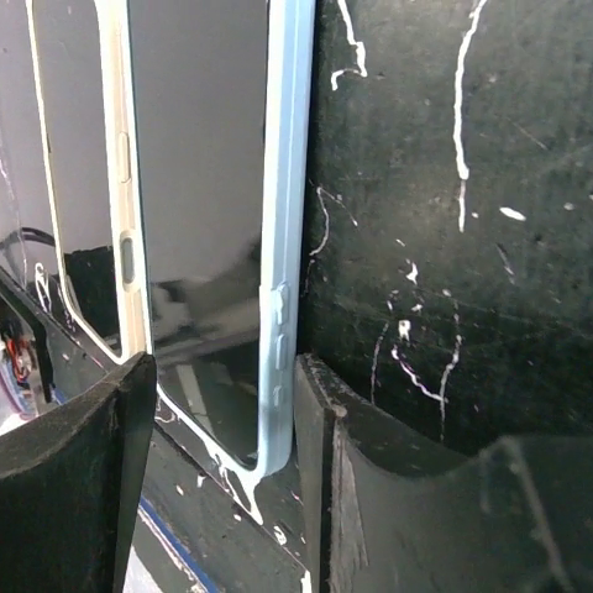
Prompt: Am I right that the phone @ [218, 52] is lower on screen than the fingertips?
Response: No.

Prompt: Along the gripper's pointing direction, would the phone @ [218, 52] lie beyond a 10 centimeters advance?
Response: No.

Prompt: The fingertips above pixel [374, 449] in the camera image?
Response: Yes.

